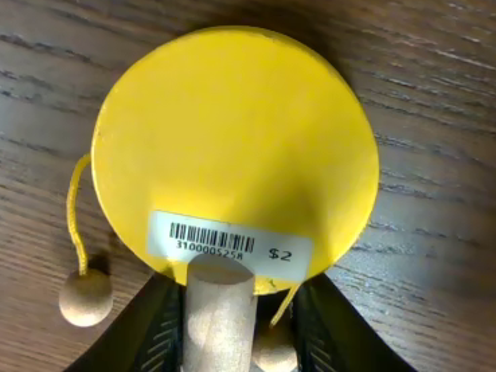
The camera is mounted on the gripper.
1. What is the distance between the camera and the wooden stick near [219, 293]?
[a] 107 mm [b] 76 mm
b
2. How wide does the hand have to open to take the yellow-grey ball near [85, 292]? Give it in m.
0.011 m
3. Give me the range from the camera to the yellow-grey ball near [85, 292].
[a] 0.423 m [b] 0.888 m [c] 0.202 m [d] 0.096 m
d
